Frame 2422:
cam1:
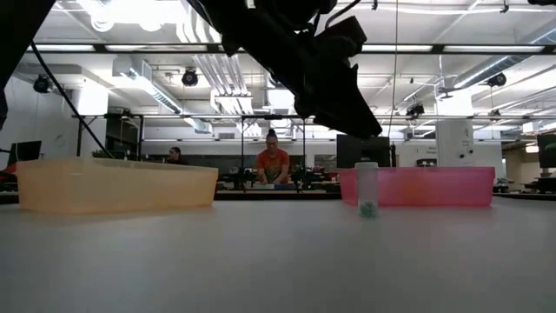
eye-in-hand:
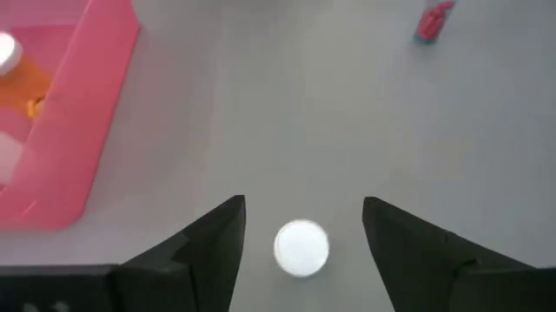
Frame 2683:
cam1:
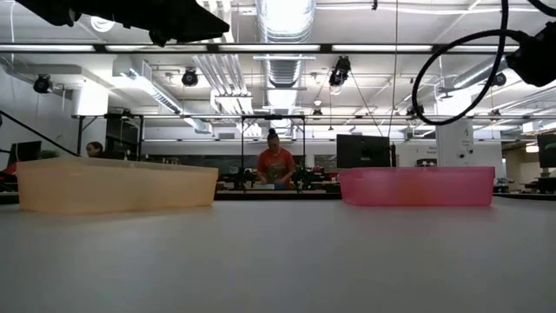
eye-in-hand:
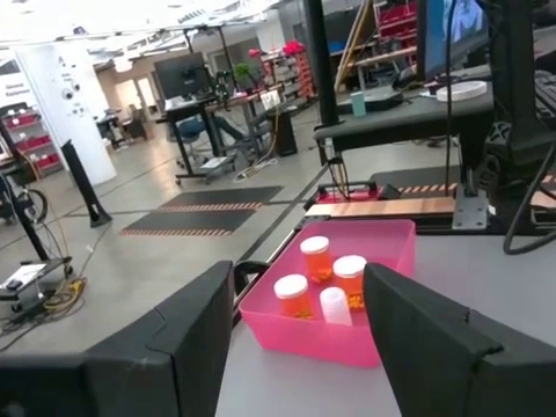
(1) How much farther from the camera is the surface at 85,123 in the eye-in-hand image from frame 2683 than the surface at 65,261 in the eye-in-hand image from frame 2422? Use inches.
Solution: 181.3 in.
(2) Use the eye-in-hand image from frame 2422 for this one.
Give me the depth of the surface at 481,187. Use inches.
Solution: ~7.8 in.
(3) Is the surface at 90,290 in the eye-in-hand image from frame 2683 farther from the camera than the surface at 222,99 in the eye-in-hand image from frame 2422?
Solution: Yes.
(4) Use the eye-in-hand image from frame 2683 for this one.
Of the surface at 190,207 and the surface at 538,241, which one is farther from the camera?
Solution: The surface at 190,207.
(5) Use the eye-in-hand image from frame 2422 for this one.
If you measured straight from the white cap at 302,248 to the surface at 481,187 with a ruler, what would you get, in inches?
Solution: ~5.9 in.
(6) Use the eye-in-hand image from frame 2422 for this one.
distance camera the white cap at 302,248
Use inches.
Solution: ~5.3 in.
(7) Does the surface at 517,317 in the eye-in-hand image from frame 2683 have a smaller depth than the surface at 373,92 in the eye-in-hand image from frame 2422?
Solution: No.
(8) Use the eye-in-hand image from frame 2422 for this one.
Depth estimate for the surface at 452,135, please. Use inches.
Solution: ~8.6 in.
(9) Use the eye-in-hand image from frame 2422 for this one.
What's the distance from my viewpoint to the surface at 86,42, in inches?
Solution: ~8.5 in.
